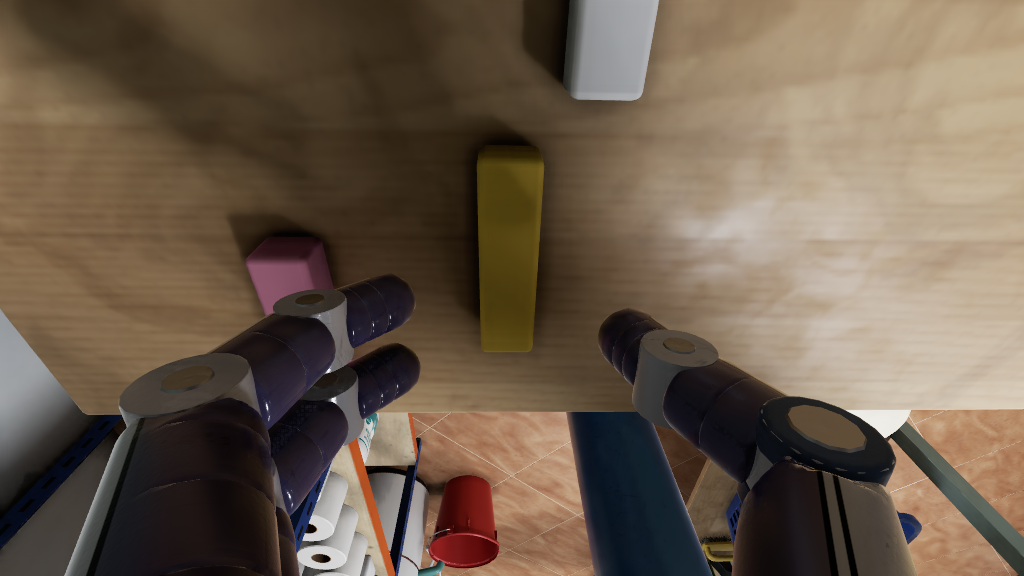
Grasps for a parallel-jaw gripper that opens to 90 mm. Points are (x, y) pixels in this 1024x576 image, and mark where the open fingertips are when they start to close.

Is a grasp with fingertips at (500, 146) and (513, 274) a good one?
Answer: No

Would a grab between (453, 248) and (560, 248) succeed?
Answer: Yes

